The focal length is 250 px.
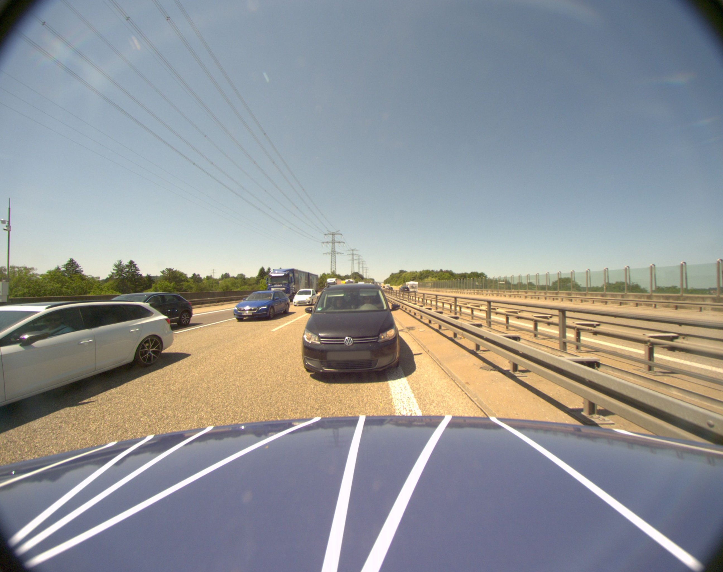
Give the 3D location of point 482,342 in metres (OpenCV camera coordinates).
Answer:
(1.96, 0.87, 4.15)

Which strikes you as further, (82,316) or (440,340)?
(440,340)

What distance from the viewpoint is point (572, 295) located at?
2903 centimetres

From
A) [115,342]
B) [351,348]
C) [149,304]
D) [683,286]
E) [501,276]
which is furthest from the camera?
[501,276]

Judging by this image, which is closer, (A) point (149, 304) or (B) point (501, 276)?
(A) point (149, 304)

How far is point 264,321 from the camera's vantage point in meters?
13.2

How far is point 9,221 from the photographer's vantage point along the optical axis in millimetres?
11828

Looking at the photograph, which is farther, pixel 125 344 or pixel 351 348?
pixel 125 344

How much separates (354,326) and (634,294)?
3017 cm

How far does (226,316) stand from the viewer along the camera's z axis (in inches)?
618

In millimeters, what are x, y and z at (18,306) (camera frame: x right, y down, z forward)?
(-16742, 857, 12333)

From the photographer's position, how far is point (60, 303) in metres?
14.0

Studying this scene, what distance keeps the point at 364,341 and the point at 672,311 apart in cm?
2689

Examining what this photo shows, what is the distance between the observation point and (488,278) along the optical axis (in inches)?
1933

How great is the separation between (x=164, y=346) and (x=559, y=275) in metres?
38.4

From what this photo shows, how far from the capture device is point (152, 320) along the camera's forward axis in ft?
18.7

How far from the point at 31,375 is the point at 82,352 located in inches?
25.9

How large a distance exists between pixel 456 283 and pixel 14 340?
231ft

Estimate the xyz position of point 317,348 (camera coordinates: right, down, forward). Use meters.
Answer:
(-0.72, 0.94, 3.99)

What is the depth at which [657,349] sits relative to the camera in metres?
3.90

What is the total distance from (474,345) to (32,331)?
6867mm

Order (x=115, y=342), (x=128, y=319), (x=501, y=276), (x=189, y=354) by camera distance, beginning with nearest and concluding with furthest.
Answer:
(x=115, y=342), (x=128, y=319), (x=189, y=354), (x=501, y=276)

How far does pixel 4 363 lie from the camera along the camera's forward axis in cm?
319
